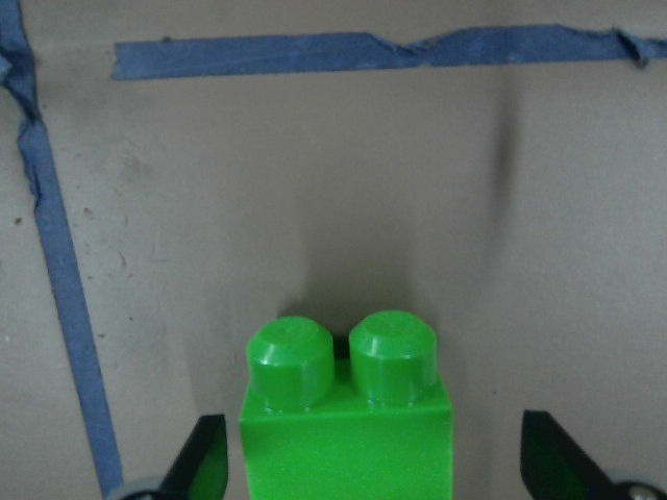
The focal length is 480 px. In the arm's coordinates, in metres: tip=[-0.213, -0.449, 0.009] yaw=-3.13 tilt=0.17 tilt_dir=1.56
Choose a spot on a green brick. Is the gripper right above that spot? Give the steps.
Green brick: pixel (346, 438)
Where the gripper would land: (372, 427)
Offset right in the image ≈ -0.009 m
Offset up in the image ≈ 0.007 m (as if seen from straight overhead; perspective puts the point's pixel below the landing spot)
Image right, in the arm's axes = (cos(yaw), sin(yaw)) = (cos(-3.13), sin(-3.13)) = (-1.000, -0.012)
Image up, in the arm's axes = (-sin(yaw), cos(yaw)) = (0.012, -1.000)
Move = offset right · image right + offset up · image up = -0.009 · (-1.000, -0.012) + 0.007 · (0.012, -1.000) = (0.009, -0.007) m
Goal = tip + move = (-0.213, -0.449) + (0.009, -0.007) = (-0.204, -0.456) m
Distance to move = √(0.009² + (-0.007)²) = 0.011 m
Lined up (within 0.02 m)? 0.011 < 0.02, so yes
